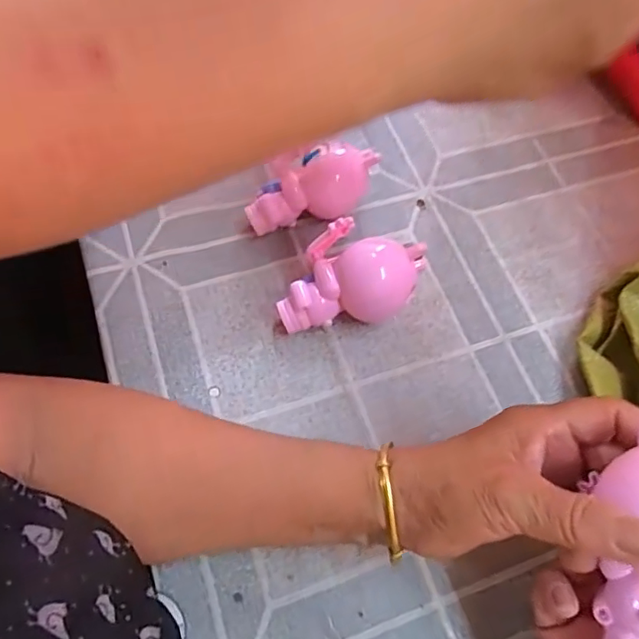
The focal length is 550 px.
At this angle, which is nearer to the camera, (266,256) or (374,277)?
(374,277)

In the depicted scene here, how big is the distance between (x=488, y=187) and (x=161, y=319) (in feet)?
0.90

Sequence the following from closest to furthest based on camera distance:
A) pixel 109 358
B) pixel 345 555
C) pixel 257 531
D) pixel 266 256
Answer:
pixel 257 531
pixel 345 555
pixel 109 358
pixel 266 256

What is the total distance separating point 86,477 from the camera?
27.9cm

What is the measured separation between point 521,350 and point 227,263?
0.716ft

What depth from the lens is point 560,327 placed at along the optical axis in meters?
0.39

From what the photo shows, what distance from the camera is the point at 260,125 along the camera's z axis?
0.14m

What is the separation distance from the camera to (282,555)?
318 millimetres

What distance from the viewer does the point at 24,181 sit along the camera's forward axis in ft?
0.43

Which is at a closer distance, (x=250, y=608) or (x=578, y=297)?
(x=250, y=608)

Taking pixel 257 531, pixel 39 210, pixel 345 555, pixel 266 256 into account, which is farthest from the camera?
pixel 266 256

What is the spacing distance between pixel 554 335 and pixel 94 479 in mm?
307

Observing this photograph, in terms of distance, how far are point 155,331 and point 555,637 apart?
11.33 inches

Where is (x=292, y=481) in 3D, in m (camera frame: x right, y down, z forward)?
(-0.013, 0.080, 0.270)

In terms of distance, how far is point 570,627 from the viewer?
25.7 centimetres

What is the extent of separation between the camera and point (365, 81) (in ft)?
0.46

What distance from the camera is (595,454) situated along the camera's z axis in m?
0.27

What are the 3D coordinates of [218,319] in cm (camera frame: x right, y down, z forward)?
(-7.0, 0.0, 37.9)

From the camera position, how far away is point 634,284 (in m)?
0.36

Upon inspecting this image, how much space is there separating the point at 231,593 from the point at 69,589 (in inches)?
5.18

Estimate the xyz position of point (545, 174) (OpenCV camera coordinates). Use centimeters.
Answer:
(18.5, -11.9, 44.2)

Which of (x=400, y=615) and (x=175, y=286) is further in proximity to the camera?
(x=175, y=286)

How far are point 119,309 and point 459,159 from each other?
11.42 inches
